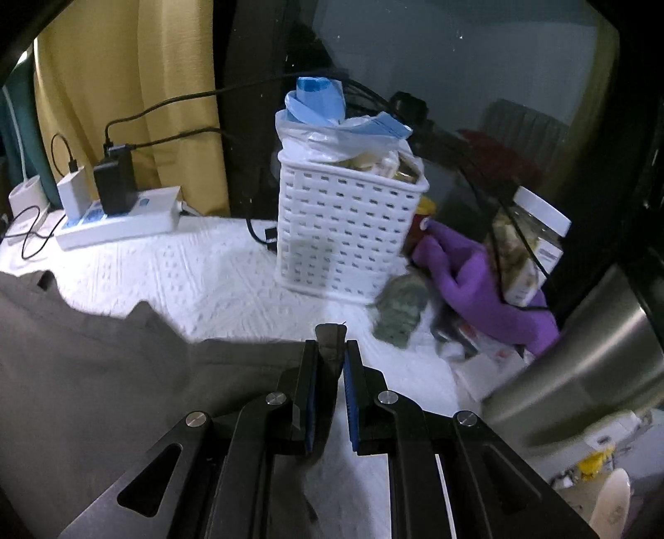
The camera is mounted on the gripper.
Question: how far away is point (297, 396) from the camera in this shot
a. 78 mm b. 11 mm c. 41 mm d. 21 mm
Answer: a.

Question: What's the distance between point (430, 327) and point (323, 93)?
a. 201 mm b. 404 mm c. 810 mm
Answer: a.

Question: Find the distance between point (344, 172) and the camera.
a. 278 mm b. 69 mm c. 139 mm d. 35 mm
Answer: c.

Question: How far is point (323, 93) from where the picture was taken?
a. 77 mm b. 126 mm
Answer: b.

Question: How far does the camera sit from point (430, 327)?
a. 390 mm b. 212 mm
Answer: b.

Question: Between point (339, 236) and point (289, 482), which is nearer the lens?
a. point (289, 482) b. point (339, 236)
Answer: a.

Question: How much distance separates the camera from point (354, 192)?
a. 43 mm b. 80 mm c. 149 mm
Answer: c.

